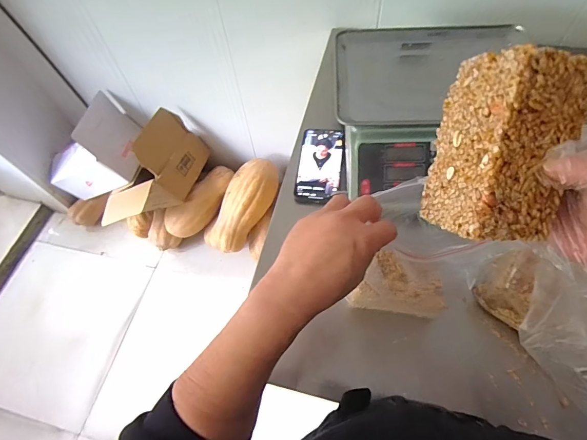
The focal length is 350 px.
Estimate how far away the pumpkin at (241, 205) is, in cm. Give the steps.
Edge pixels: (267, 159), (220, 251)
Actual size across the view ~ 37.7 cm
Size in pixels = sqrt((267 - 220)**2 + (251 - 159)**2) = 103 px
Distance = focal length * actual size / size in pixels = 350 * 37.7 / 103 = 128.1 cm
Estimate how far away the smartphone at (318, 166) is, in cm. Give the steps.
Edge pixels: (321, 129), (317, 204)
Actual size across the view ~ 13.7 cm
Size in pixels = sqrt((321 - 317)**2 + (204 - 129)**2) = 75 px
Distance = focal length * actual size / size in pixels = 350 * 13.7 / 75 = 63.9 cm
